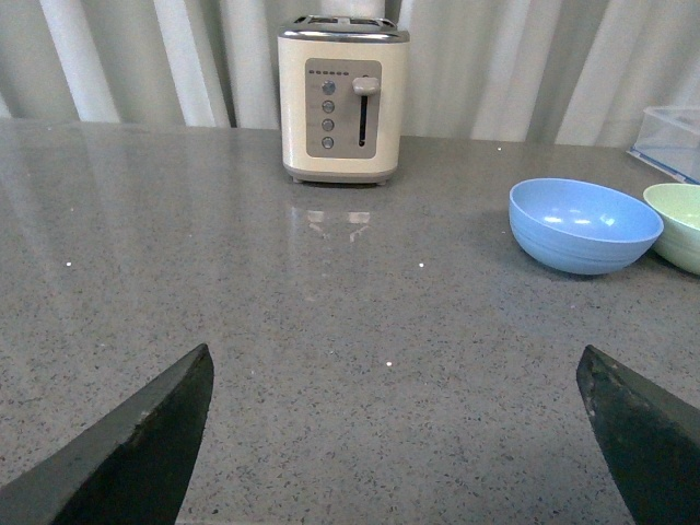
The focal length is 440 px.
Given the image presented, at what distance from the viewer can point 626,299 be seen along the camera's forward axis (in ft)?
1.25

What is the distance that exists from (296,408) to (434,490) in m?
0.09

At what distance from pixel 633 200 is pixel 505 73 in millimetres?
382

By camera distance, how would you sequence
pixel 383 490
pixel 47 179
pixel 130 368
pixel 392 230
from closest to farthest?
1. pixel 383 490
2. pixel 130 368
3. pixel 392 230
4. pixel 47 179

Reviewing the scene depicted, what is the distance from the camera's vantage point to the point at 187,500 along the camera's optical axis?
21.8cm

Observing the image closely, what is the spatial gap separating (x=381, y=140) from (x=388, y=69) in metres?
0.08

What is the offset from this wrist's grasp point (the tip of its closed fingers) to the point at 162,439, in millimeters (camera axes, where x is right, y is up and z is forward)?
(-42, -9, -24)

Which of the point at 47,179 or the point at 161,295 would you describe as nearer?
the point at 161,295

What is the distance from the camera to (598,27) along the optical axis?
2.205 ft

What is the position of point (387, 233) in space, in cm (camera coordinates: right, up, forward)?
(4.1, 3.8, 47.0)

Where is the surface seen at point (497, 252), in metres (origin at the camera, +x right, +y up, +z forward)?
(0.150, 0.017, 0.444)

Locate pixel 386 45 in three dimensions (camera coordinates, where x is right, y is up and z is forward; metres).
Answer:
(0.040, 0.240, 0.466)

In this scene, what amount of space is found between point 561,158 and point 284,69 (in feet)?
1.61

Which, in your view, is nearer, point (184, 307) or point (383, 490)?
point (383, 490)

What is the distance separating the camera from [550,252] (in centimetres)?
38.0

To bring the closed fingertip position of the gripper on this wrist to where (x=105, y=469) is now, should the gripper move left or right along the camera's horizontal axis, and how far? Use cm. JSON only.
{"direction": "left", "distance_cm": 4.5}

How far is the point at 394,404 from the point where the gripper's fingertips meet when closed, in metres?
0.18

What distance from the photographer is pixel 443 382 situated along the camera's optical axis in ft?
0.95

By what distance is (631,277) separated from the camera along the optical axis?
411 millimetres

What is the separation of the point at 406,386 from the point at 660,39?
75.4 cm

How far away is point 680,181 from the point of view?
2.122 ft

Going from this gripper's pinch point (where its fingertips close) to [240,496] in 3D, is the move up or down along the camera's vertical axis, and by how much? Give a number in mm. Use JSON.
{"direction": "down", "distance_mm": 94}

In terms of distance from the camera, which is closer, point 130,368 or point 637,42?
point 130,368

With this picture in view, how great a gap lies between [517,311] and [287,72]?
353 mm

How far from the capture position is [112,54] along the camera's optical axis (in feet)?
2.43

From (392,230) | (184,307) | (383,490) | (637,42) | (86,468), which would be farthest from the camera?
(637,42)

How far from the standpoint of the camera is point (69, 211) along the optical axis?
1.612 ft
